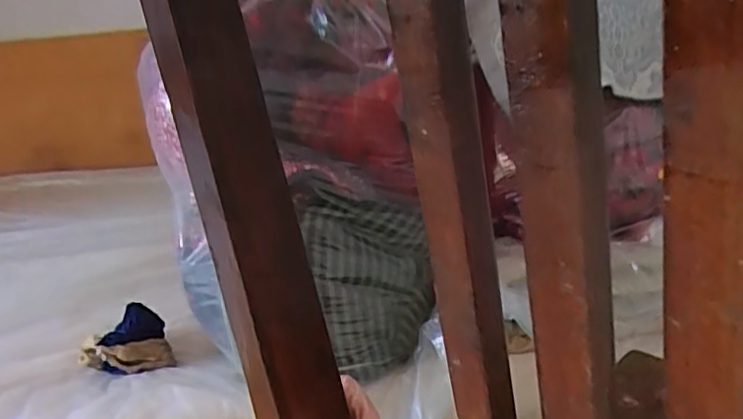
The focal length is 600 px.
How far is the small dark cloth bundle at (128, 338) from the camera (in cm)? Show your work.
Opposite edges: (79, 357), (175, 358)
Physical size ≈ 12.3 cm
Size in the image = √((175 - 79)² + (358 - 357)²) = 96 px
Depth = focal length × physical size / size in the image = 600 × 12.3 / 96 = 76.9 cm
